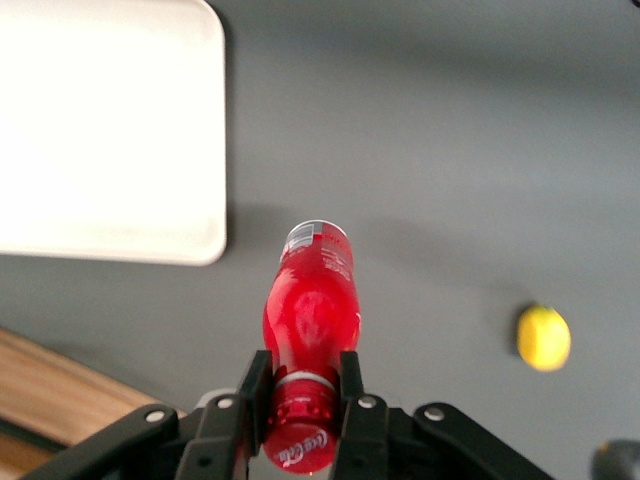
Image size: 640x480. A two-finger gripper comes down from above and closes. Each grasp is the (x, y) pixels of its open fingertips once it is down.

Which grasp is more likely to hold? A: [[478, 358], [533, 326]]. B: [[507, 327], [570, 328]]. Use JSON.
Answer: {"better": "B", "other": "finger_hits_object"}

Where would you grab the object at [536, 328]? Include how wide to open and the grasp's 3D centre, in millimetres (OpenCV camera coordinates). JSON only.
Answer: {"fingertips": [[509, 350], [564, 315]], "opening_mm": 78, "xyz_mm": [265, 116, 479]}

